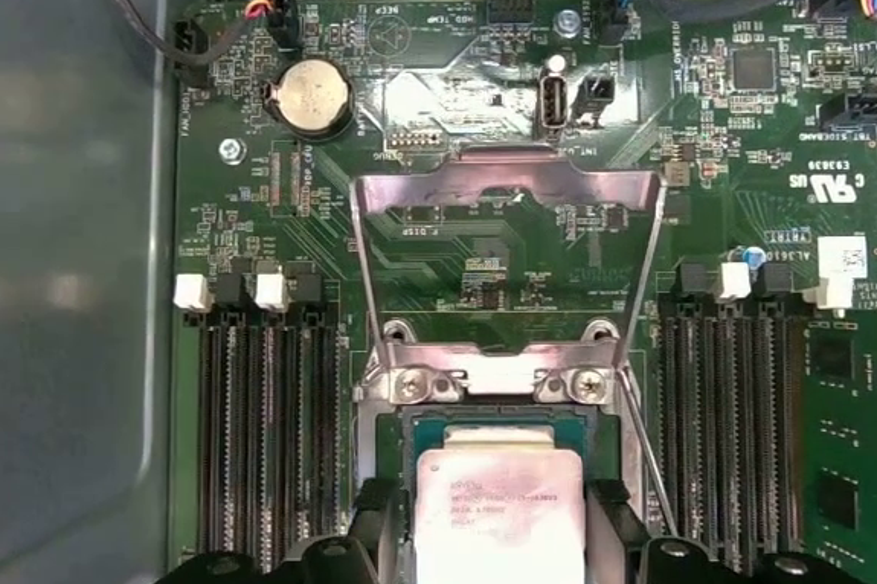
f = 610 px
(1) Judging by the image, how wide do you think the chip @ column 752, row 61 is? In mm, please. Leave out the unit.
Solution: 11
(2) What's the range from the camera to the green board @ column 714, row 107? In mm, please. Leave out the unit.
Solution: 168
